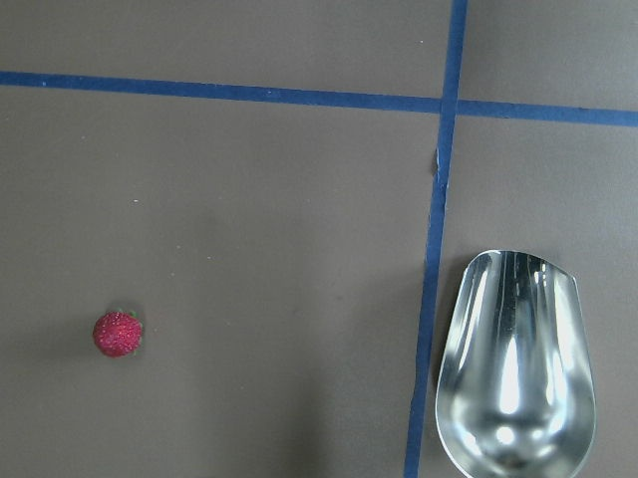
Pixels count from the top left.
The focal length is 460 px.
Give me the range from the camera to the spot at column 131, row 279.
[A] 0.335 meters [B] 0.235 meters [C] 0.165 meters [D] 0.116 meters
[A] 0.335 meters
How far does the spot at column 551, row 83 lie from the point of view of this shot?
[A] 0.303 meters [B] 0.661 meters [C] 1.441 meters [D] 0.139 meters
[A] 0.303 meters
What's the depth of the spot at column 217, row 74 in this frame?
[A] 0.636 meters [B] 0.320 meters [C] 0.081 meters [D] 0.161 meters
[B] 0.320 meters
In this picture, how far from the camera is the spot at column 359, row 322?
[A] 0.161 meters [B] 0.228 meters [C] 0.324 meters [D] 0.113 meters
[C] 0.324 meters
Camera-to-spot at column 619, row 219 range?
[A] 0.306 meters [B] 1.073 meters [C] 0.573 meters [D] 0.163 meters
[A] 0.306 meters
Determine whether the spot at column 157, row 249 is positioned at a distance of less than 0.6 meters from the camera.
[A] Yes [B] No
[A] Yes
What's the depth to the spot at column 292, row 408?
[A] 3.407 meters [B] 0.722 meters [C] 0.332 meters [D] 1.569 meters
[C] 0.332 meters
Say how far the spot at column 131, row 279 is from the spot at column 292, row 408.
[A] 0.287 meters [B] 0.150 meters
[B] 0.150 meters
